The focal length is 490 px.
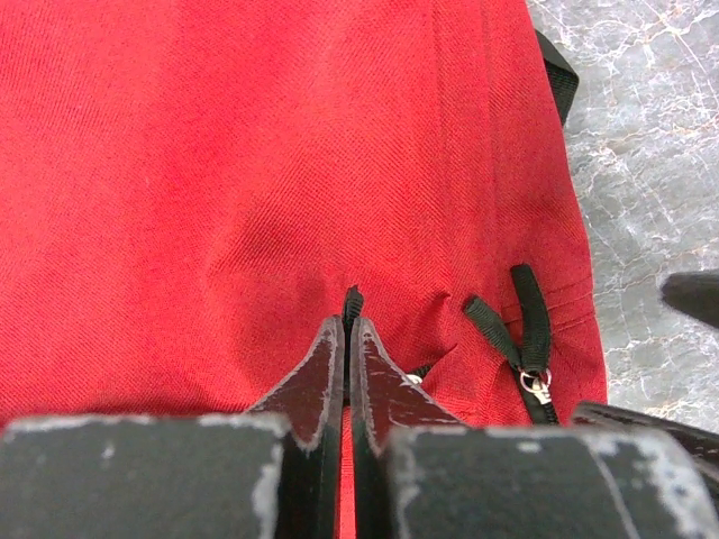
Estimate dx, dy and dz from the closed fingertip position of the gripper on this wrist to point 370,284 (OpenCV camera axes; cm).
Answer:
(0.7, -1.4, 2.6)

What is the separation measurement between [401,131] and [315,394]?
0.357 ft

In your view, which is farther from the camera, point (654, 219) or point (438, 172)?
point (654, 219)

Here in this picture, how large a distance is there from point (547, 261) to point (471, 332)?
5.3 centimetres

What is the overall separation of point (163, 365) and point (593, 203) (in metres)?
0.226

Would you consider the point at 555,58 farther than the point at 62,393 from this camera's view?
Yes

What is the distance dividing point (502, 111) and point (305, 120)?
0.270ft

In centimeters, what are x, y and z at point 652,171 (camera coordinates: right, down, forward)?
(15.8, -5.3, 26.1)

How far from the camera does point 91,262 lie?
0.171 m

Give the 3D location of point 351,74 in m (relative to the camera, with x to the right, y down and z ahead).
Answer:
(-0.003, -0.065, 0.162)

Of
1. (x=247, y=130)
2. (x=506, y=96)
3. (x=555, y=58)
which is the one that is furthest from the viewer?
(x=555, y=58)

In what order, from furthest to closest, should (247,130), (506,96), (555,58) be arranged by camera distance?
(555,58) → (506,96) → (247,130)

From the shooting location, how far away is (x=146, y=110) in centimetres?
16.7

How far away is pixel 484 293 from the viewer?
0.196 metres

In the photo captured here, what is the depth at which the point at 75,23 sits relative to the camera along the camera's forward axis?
0.522 ft

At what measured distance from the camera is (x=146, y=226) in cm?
17.3

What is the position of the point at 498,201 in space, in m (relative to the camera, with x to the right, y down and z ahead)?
(0.057, -0.028, 0.199)

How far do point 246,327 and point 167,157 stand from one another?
6.6cm

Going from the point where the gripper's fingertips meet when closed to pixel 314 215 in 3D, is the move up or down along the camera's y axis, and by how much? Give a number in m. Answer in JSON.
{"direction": "up", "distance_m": 0.038}

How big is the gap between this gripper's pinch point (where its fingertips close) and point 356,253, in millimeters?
34

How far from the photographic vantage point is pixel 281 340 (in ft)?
0.573

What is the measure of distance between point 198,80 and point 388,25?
67mm

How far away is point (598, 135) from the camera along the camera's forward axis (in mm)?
261

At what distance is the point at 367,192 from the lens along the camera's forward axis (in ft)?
0.552

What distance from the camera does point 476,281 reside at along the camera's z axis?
19.3 cm

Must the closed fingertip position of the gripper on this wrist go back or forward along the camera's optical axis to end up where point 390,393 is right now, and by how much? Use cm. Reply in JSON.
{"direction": "back", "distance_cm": 6.1}
